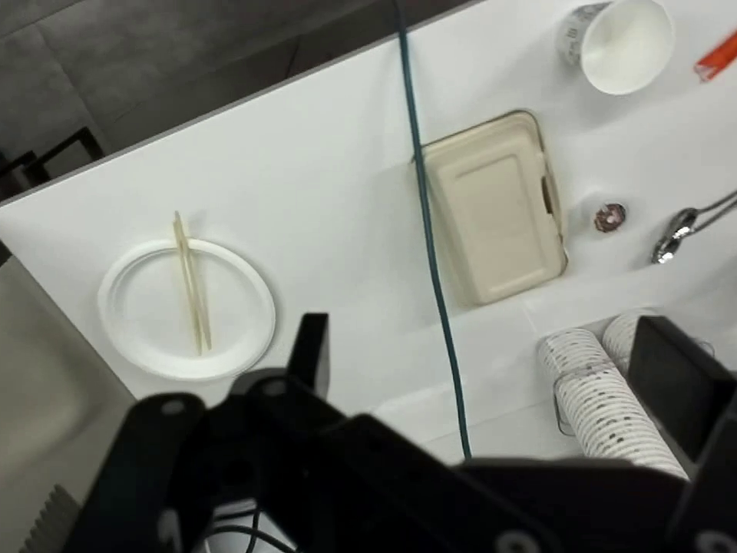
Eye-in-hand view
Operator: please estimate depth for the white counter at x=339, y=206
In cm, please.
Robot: 70.9 cm
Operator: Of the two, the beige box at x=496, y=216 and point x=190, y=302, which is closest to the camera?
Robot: the beige box at x=496, y=216
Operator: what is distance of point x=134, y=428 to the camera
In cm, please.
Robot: 10.2 cm
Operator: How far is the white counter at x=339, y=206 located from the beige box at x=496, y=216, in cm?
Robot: 19.4 cm
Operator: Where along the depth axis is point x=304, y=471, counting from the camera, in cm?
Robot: 9.7 cm
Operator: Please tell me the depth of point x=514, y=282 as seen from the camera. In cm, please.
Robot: 69.7 cm
